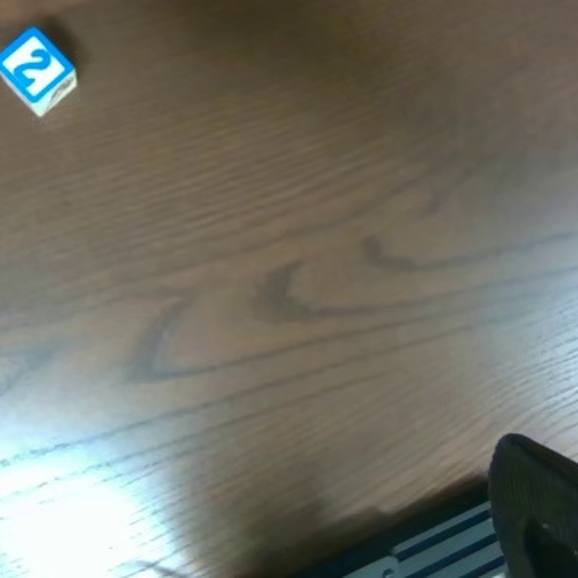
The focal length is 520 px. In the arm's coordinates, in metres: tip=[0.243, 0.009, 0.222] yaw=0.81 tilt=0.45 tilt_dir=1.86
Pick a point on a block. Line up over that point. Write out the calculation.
Block: pixel (32, 65)
Spot straight below the gripper: (143, 327)
Offset right in the image ≈ -0.059 m
Offset up in the image ≈ 0.141 m
Image right, in the arm's axes = (cos(yaw), sin(yaw)) = (cos(0.81), sin(0.81)) = (0.689, 0.724)
Image up, in the arm's axes = (-sin(yaw), cos(yaw)) = (-0.724, 0.689)
Move = offset right × image right + offset up × image up = -0.059 × (0.689, 0.724) + 0.141 × (-0.724, 0.689) = (-0.143, 0.054) m
Target = tip + move = (0.243, 0.009) + (-0.143, 0.054) = (0.100, 0.063) m
Length of the move = √((-0.143)² + 0.054²) = 0.153 m
Lined up already (within 0.02 m)? 0.153 ≥ 0.02, so no
